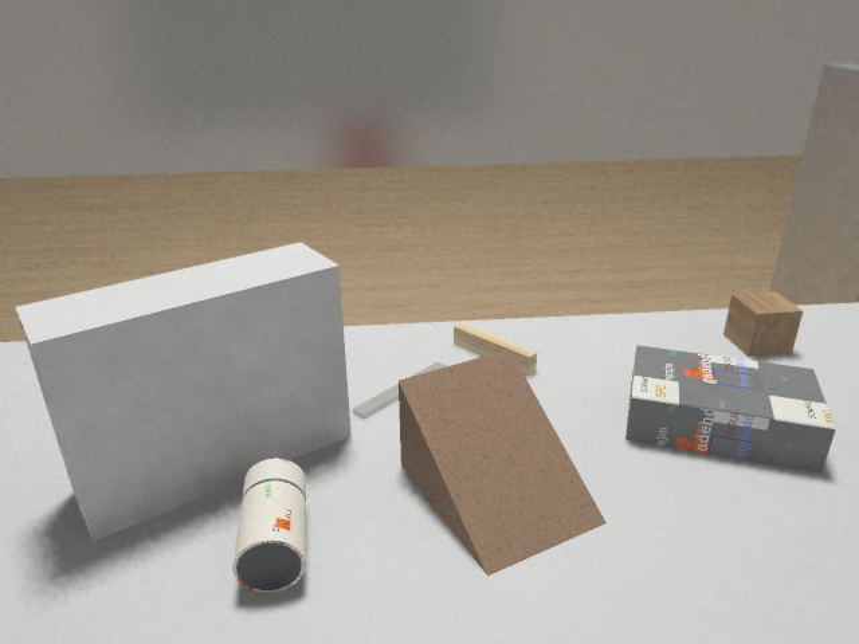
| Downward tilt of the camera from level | 27° |
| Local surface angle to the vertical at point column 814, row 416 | 90° |
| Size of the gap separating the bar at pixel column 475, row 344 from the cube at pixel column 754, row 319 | 6.6 in |
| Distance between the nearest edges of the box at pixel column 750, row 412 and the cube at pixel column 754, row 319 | 2.7 in |
